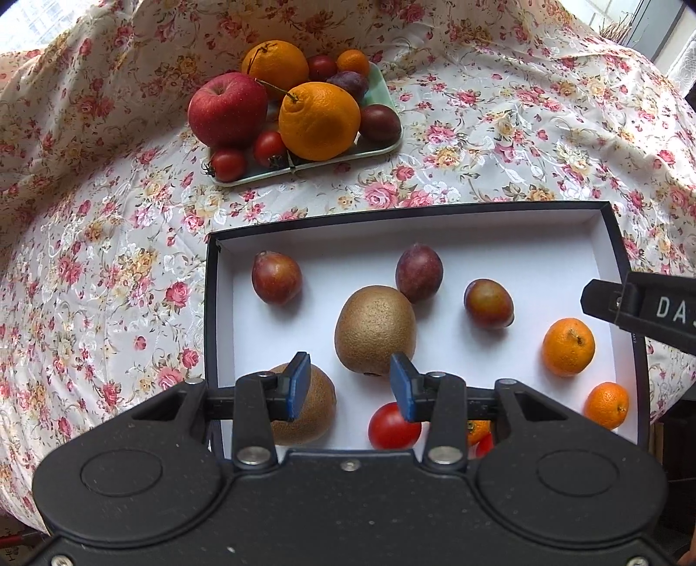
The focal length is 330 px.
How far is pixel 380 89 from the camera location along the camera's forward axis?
0.303 meters

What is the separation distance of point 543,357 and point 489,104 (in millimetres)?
270

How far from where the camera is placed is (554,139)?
0.279 meters

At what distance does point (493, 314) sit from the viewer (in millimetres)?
205

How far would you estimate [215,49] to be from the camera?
0.871 ft

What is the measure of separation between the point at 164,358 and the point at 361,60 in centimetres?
35.1

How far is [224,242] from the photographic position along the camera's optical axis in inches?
9.36

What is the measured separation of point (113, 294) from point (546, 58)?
62.9 centimetres

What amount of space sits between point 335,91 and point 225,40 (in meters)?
0.165

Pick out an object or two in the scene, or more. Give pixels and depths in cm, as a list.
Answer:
- apple (226, 109): 23.4 cm
- central kiwi (375, 330): 19.4 cm
- cherry tomato (392, 429): 19.3 cm
- floral tablecloth (500, 144): 27.9 cm

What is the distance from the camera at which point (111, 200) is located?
301 mm

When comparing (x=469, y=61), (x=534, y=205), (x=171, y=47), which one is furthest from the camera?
(x=469, y=61)

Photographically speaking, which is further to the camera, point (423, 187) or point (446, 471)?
point (423, 187)

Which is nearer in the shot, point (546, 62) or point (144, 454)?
point (144, 454)

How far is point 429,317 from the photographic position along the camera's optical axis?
0.781 ft

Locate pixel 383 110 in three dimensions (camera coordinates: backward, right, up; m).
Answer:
(-0.264, 0.029, 0.157)

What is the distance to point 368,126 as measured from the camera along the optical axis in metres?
0.267

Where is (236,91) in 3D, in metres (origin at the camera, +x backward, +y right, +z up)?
(-0.233, -0.099, 0.166)
